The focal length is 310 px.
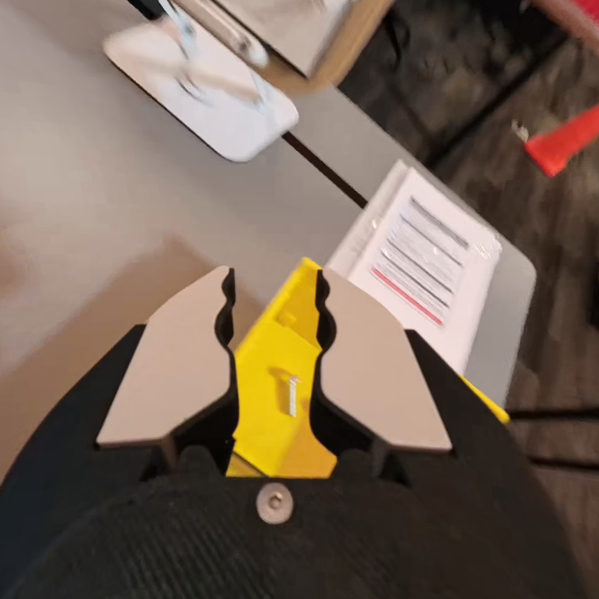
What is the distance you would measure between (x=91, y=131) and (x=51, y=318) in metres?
0.216

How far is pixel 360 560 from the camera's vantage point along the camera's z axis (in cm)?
4.7

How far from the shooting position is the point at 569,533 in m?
1.318

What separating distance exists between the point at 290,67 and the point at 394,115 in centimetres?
191.2

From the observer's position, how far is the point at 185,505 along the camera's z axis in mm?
50

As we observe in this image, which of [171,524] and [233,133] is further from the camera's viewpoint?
[233,133]

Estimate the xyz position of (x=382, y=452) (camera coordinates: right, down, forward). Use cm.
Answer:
(1.7, 3.1, 6.6)

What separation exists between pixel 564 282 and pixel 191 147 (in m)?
2.267

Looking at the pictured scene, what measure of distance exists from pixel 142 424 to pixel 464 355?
437 mm

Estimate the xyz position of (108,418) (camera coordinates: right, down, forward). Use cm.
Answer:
(-4.1, 2.6, 6.5)

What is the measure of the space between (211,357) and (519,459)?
0.232 ft

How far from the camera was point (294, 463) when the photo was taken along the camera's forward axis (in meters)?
0.292

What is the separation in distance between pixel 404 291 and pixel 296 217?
173 millimetres

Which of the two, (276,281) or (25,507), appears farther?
(276,281)

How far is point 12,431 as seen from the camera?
21.9 centimetres

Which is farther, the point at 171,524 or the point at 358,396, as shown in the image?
the point at 358,396

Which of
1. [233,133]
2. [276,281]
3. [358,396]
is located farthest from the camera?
[233,133]

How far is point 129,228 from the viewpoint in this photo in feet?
0.995

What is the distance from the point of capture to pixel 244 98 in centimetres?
41.4

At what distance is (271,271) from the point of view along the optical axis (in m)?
0.353

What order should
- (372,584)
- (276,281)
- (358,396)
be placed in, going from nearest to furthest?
(372,584) < (358,396) < (276,281)

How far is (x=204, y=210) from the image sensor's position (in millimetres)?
345

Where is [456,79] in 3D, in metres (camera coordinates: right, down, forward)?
(1.149, -1.634, 2.332)
